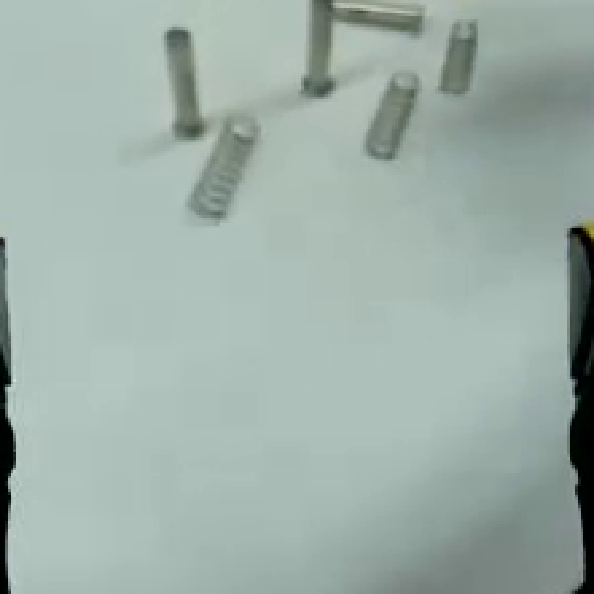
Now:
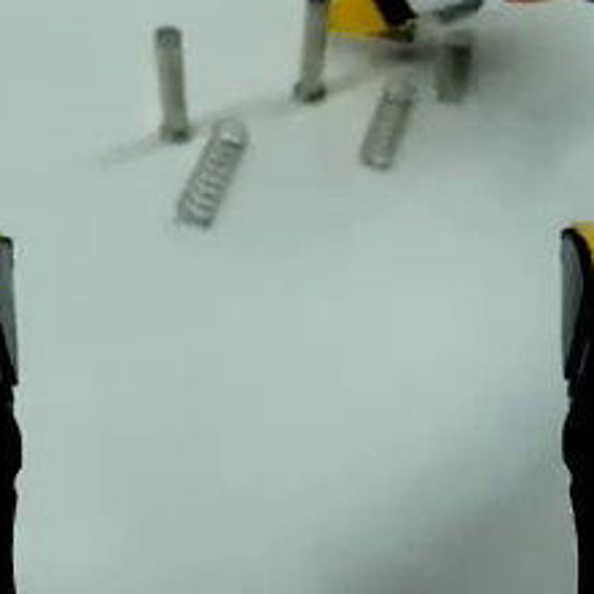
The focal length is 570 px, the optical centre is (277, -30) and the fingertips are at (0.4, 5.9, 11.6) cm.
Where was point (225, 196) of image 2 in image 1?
[237, 191]
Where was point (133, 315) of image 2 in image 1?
[148, 307]
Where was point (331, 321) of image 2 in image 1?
[339, 308]
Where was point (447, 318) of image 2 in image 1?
[452, 305]
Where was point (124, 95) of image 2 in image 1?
[135, 95]
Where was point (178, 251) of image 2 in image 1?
[190, 246]
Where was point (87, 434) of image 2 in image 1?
[93, 434]
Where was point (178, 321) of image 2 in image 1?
[192, 311]
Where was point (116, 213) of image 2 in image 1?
[130, 210]
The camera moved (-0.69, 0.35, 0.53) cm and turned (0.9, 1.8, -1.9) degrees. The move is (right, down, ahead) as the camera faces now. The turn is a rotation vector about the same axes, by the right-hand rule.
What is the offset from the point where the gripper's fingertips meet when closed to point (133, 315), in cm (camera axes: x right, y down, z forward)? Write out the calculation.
Match in image 1: (148, 307)
Lens distortion: large, but it mostly cancels out here
Corrected for the turn = (148, 307) rotated by (-0.9, -1.8, 1.9) degrees = (116, 317)
Shift in x = 116 − 133 = -17 px
Pixels from centre = 116 − 277 = -161 px
Depth = (focal length × move right − pixels from centre × move ahead) / shift = (570 × (-0.69) − (-161) × 0.53) / (-17) = (-393.3 − (-85.33)) / (-17) = -307.97 / (-17) = 18.1 cm
Right of the camera ≈ -5.4 cm
Down from the camera ≈ 13.0 cm
Offset = (right, down, depth) − fingertips = (-5.4, 13.0, 18.1) − (0.4, 5.9, 11.6) = (-5.8, 7.1, 6.5) cm
Is that point where the fingertips would close? no
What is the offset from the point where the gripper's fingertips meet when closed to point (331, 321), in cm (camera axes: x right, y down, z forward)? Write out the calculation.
Match in image 1: (339, 308)
Lens distortion: too large to triangulate
Depth by eye ≈ 17.8 cm
Right of the camera ≈ 2.0 cm
Down from the camera ≈ 12.7 cm
Offset = (right, down, depth) − fingertips = (2.0, 12.7, 17.8) − (0.4, 5.9, 11.6) = (1.6, 6.8, 6.2) cm
Is that point where the fingertips would close? no
